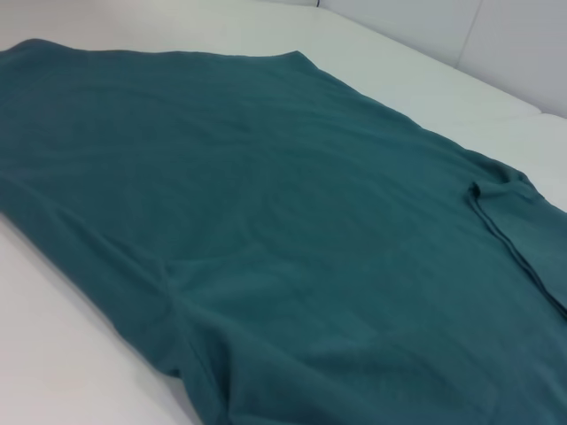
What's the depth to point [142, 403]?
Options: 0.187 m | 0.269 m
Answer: 0.269 m
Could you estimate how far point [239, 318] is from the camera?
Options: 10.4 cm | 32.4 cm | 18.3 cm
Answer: 32.4 cm
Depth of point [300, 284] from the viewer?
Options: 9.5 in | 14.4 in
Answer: 14.4 in
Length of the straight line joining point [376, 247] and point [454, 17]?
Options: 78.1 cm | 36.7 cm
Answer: 78.1 cm
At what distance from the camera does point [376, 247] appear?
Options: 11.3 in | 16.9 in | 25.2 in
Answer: 16.9 in
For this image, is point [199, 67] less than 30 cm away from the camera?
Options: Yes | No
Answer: No
